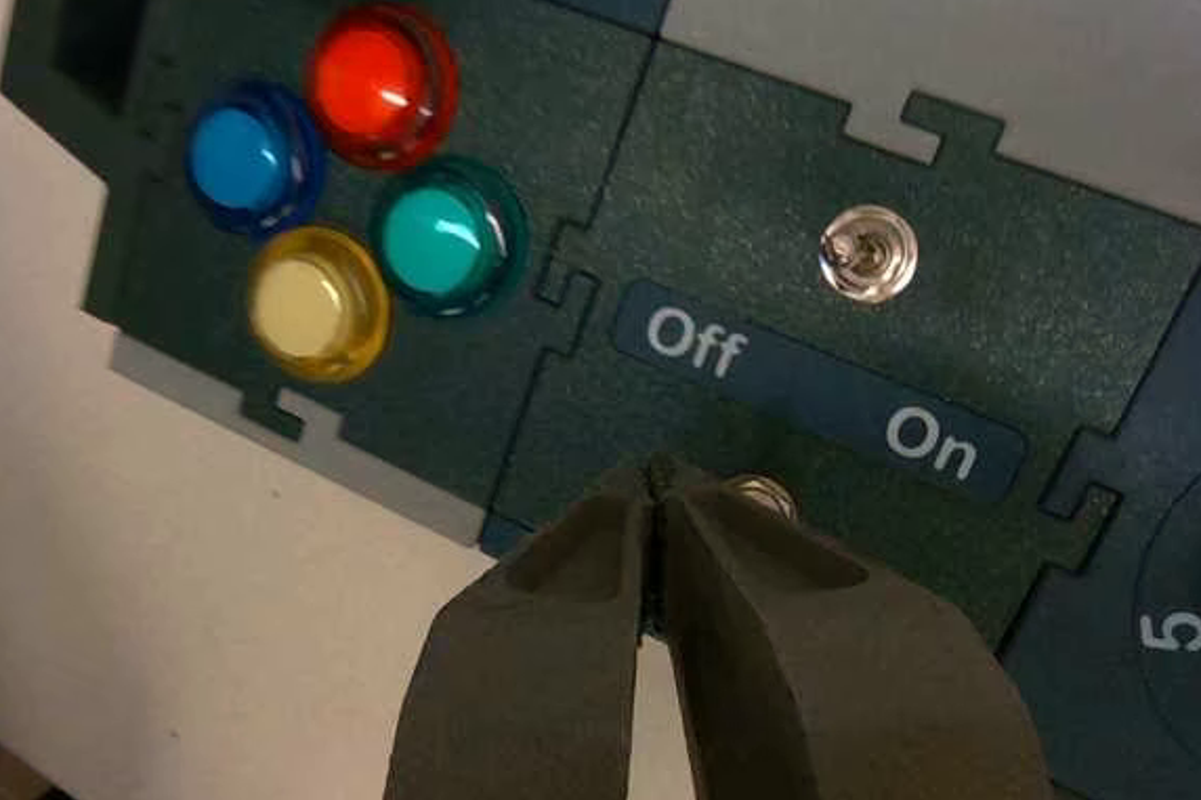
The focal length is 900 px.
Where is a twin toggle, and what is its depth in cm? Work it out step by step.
Pixel: (868, 255)
Endpoints: (819, 255), (918, 255)
Size in pixels = 918 - 819 = 99 px
Physical size ~ 1.7 cm
Depth = focal length * physical size / size in pixels = 900 * 1.7 / 99 = 15.5 cm
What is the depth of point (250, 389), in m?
0.197
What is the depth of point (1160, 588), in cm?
15.1
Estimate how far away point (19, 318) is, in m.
0.324
